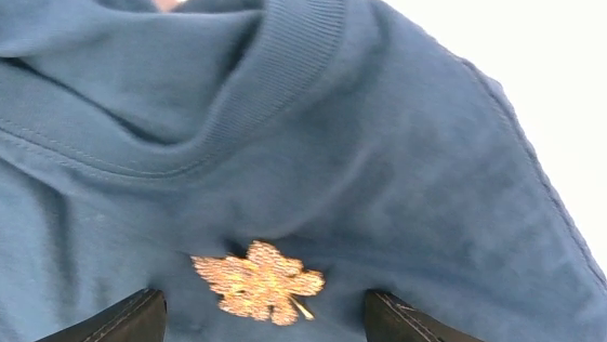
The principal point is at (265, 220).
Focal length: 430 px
Using the camera's axis convention (x right, y down, z forward), give the vector in centimeters that goes from the gripper's fingertips to the ribbed neckband. -> [1.0, -6.3, -4.2]
camera frame is x right, y down, z forward. where is the tiny gold-orange brooch, in centimeters? -> [-0.2, 2.2, 14.3]
